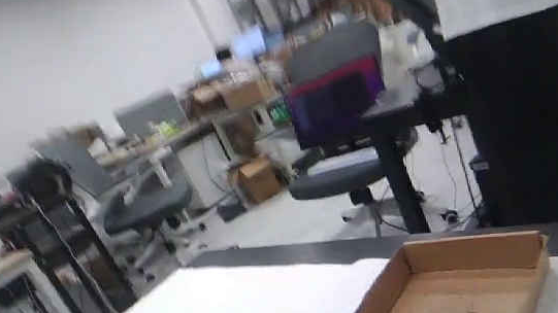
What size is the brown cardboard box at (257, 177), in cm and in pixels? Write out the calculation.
Physical size ≈ 32.1 cm
Edges: (248, 163), (270, 198)
Apparent size = √((270 - 248)² + (198 - 163)²) = 41 px
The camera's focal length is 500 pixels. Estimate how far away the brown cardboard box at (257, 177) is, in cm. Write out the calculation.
Depth = focal length × physical size / apparent size = 500 × 32.1 / 41 = 391.5 cm
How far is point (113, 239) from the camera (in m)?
2.833
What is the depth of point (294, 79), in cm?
238.7
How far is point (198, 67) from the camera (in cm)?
502.2
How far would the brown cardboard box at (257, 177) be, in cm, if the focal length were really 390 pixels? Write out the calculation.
Depth = focal length × physical size / apparent size = 390 × 32.1 / 41 = 305.3 cm
